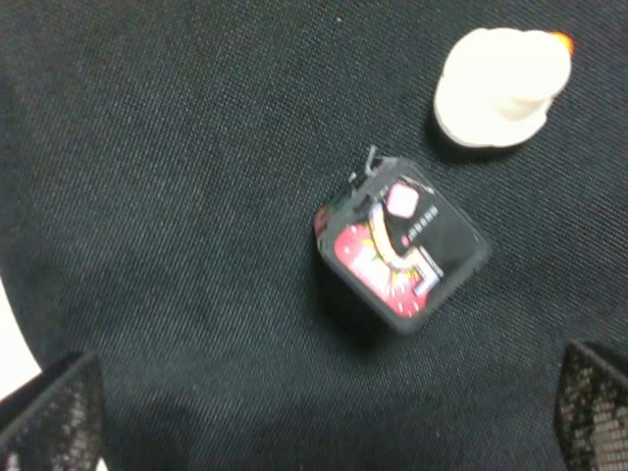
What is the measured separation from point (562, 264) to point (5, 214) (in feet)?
0.782

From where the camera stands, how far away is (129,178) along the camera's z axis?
0.255 metres

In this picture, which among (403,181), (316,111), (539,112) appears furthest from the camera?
(316,111)

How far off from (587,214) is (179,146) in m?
0.177

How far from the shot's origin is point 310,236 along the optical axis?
0.851 ft

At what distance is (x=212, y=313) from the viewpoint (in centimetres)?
26.2

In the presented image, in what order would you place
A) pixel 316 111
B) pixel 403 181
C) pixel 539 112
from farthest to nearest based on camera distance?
pixel 316 111 > pixel 539 112 > pixel 403 181

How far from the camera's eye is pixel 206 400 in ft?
0.876

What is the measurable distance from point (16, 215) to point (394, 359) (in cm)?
17.3

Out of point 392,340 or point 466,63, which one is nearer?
point 466,63

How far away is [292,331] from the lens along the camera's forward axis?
264 millimetres

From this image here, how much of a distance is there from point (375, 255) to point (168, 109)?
0.123 meters

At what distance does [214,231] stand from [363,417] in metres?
0.107

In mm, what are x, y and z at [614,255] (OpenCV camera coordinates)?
(130, 8, 262)

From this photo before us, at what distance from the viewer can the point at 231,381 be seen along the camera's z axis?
266 millimetres

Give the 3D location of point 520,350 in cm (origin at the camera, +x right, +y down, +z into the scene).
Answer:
(9.1, 5.1, 26.7)

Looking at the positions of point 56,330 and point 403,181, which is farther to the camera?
point 56,330

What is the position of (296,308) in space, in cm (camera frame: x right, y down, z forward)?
(-0.8, 3.2, 26.3)

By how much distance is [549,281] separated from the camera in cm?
26.3

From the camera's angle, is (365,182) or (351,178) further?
(351,178)

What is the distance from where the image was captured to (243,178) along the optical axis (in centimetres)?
25.4

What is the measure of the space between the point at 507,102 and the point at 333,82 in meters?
0.071

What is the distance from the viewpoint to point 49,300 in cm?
26.0
